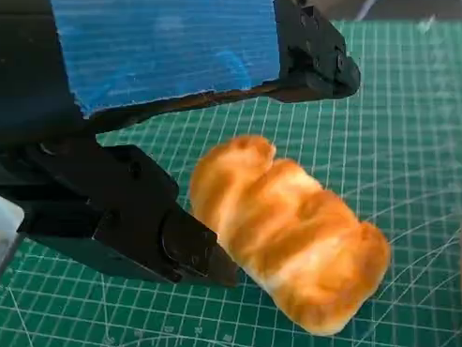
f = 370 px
Q: Set the gripper width for the long bread roll: how wide is it? Answer in a sentence.
A: The real-world width of the long bread roll is close to 5.7 centimetres.
Q: From end to end, how long is the long bread roll? Answer in a sentence.
A: The overall length of the long bread roll works out to 10.7 centimetres.
Q: So how far away from us is the long bread roll in this picture? Answer in a sentence.
A: From the lens, the long bread roll is about 16.6 centimetres away.
